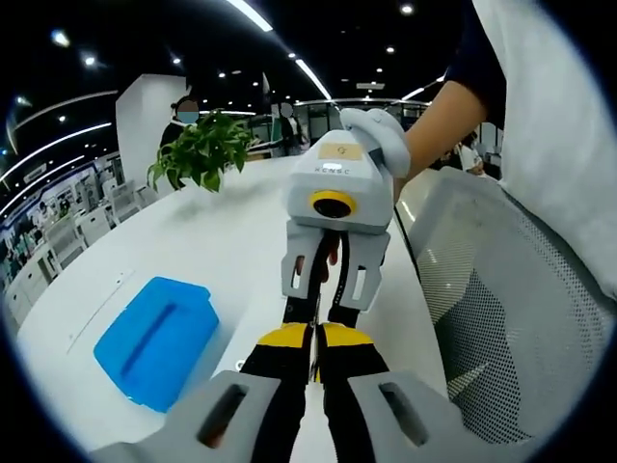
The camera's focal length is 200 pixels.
The camera sees the surface at column 295, row 212 at a depth of 14 cm.
From the lens, the surface at column 150, row 198 is about 218 cm away.
From where the picture was taken, the surface at column 215, row 134 is about 55 cm away.
